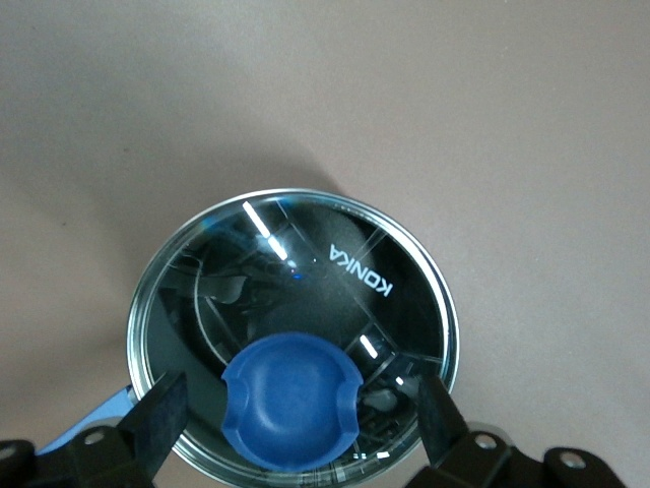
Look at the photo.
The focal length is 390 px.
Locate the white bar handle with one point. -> Not visible.
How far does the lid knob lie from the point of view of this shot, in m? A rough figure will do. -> 0.16 metres.
